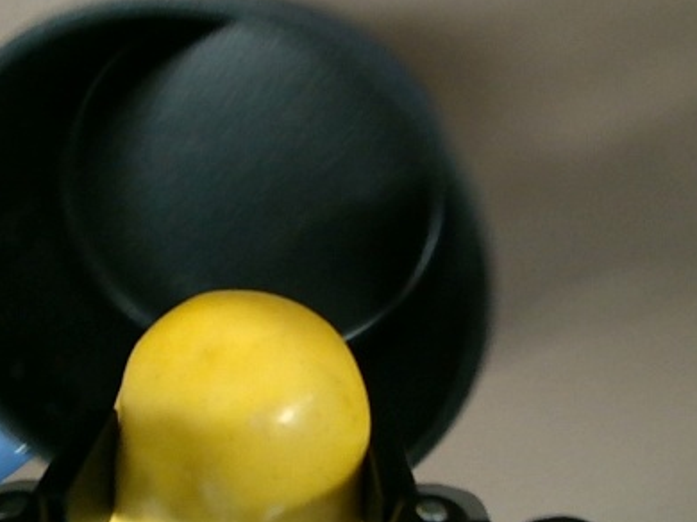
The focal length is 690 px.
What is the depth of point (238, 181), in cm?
25.4
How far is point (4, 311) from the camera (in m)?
0.24
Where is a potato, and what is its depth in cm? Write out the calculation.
Position in the image: (238, 451)
Edges: (115, 455), (365, 455)
Size in pixels = 365 - 115 = 250 px
True size ≈ 5.3 cm
Distance = focal length × true size / size in pixels = 690 × 5.3 / 250 = 14.6 cm
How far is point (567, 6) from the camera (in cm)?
23.8
